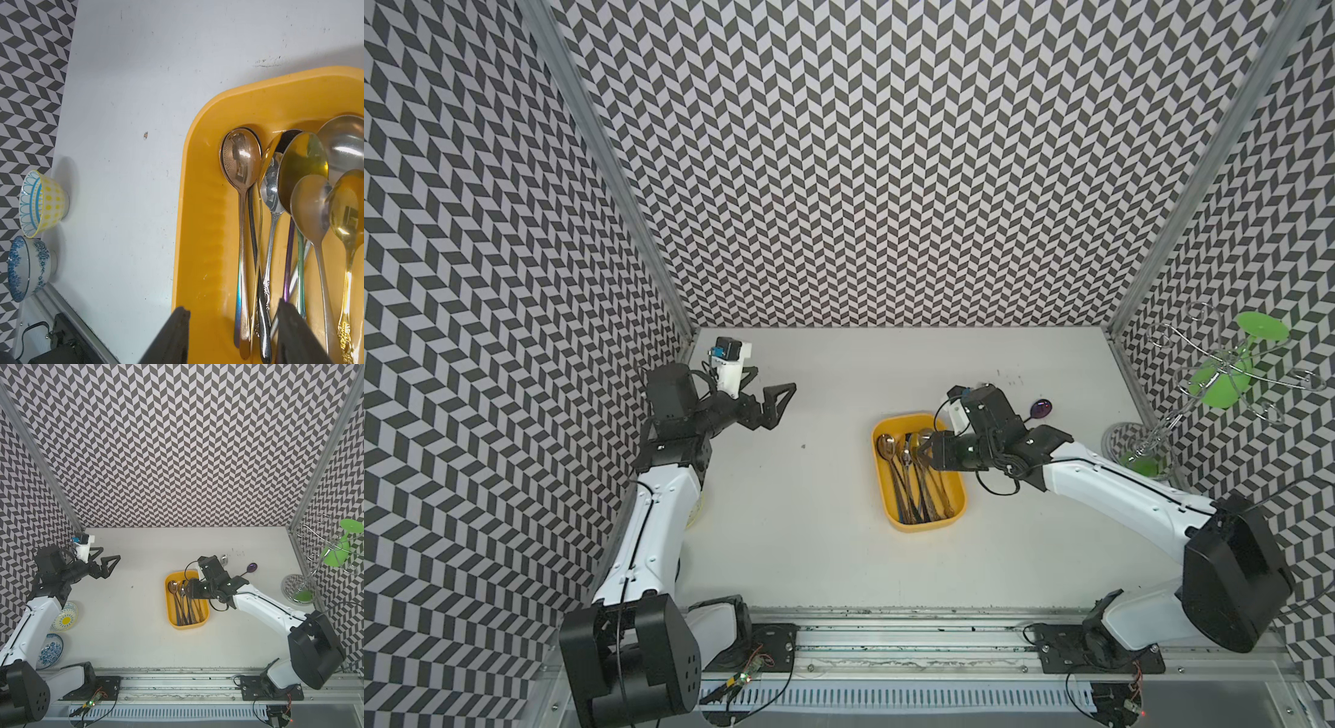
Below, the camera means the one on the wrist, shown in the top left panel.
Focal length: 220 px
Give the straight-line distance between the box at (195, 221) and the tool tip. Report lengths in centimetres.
11.2

